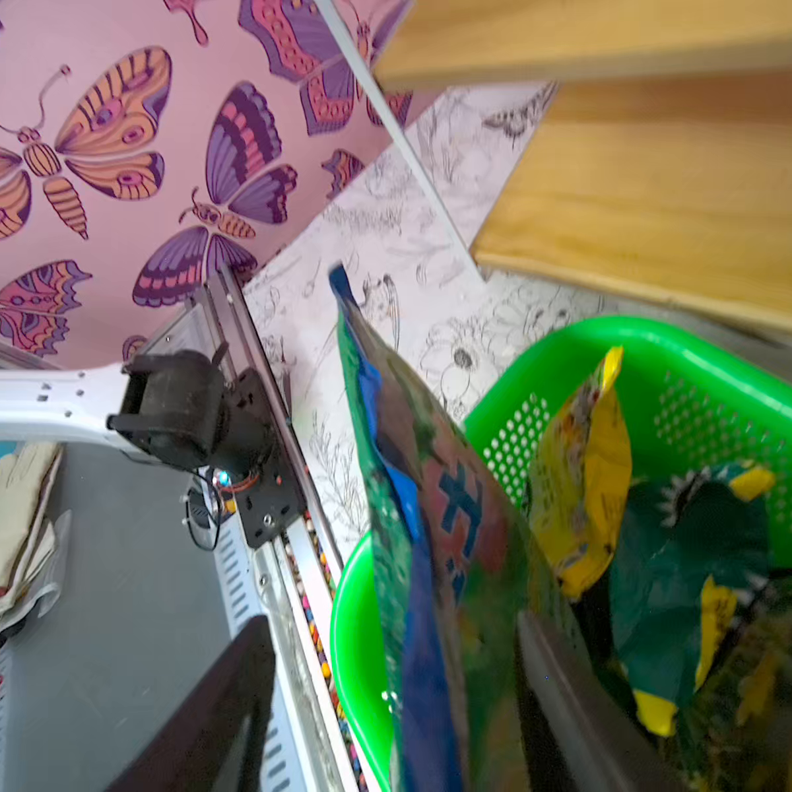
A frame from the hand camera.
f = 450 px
For the fingertips to be even with the yellow packet, the arm must advance 10.5 cm.
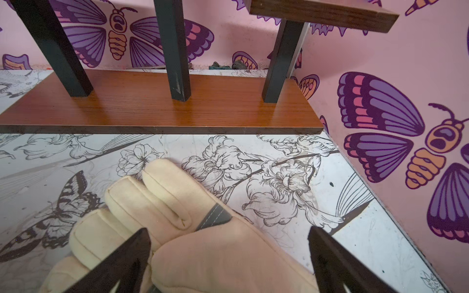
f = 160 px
For the fingertips to be even with the cream glove at 215,253, the arm must advance 2.4 cm.
